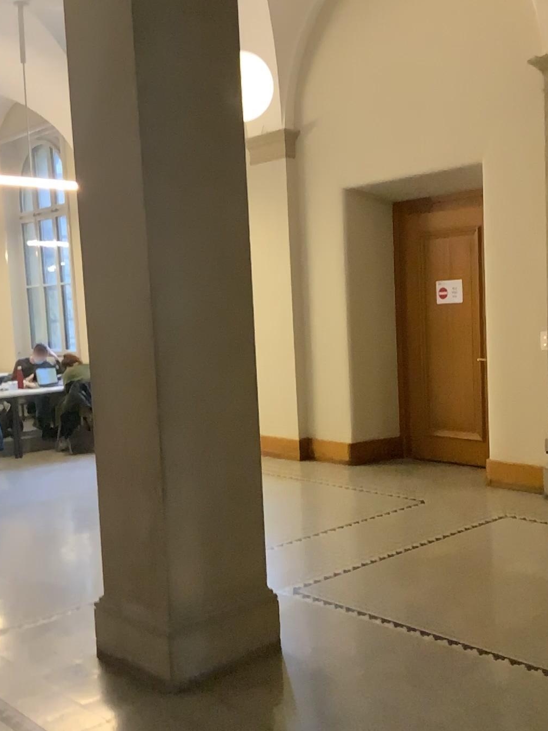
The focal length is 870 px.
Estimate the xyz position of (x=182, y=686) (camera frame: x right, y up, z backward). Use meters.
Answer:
(-0.38, -1.34, -3.61)

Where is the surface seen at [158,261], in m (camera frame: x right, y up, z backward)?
(-0.47, 0.43, -3.57)

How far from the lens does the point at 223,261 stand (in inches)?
146

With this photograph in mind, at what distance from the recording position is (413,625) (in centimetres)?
420

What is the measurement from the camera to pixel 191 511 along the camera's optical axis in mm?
3667

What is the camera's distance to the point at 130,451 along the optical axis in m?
3.69

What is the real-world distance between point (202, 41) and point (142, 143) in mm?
542

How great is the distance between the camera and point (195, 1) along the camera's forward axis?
361 cm

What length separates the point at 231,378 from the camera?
12.3ft

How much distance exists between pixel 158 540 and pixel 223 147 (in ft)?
5.51

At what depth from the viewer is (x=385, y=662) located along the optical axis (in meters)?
3.79

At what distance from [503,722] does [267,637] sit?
3.77 feet

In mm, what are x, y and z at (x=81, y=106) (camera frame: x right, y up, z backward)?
(-819, 1102, -3739)

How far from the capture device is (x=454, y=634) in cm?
406

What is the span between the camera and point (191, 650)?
11.9ft
